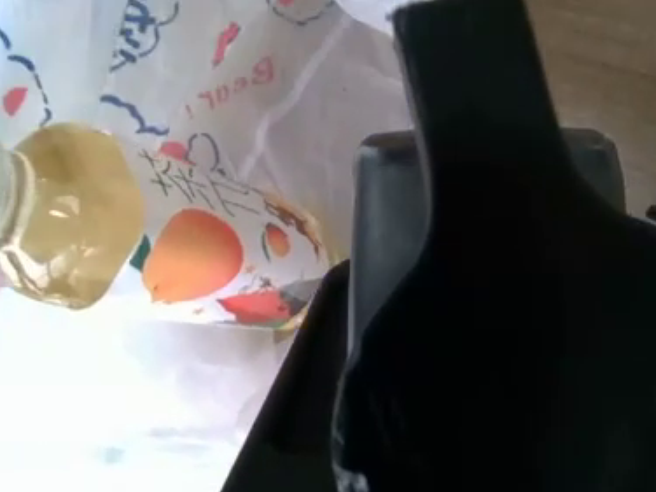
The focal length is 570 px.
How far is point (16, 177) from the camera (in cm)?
17.6
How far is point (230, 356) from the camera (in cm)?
30.4
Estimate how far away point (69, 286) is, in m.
0.193
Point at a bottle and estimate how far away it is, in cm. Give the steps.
Location: (123, 231)
Opposite edges: (73, 309), (130, 147)
Size in the image = √((130 - 73)² + (309 - 147)²) = 172 px
True size ≈ 6.1 cm
Distance = focal length × true size / size in the image = 570 × 6.1 / 172 = 20.2 cm
